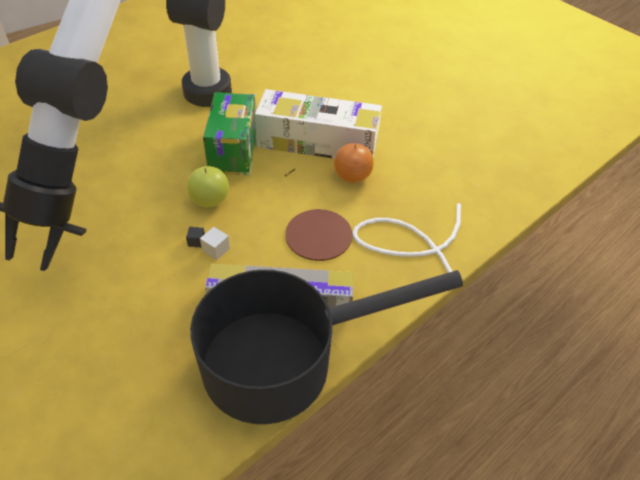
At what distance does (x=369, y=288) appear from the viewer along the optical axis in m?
0.922

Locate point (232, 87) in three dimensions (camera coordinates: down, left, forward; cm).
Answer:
(-29.5, 17.0, 123.6)

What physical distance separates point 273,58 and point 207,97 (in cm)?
20.4

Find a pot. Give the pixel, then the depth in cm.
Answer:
(278, 339), 85.7 cm

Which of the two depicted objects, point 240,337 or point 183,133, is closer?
point 240,337

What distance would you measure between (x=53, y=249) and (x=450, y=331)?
135.5 centimetres

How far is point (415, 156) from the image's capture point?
1114 millimetres

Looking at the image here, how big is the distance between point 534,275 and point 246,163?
1333 mm

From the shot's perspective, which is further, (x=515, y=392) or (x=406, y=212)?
(x=515, y=392)

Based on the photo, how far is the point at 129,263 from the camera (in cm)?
94.3

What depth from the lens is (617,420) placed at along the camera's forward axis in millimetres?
1747

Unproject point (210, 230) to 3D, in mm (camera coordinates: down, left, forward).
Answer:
(-14, 163, 950)

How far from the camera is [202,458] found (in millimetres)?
752

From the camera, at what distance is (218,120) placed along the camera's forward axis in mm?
1043

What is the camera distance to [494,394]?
1.791 metres

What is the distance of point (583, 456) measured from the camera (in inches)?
66.04

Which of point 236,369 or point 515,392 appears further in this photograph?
point 515,392

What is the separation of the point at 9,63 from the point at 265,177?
61.7cm
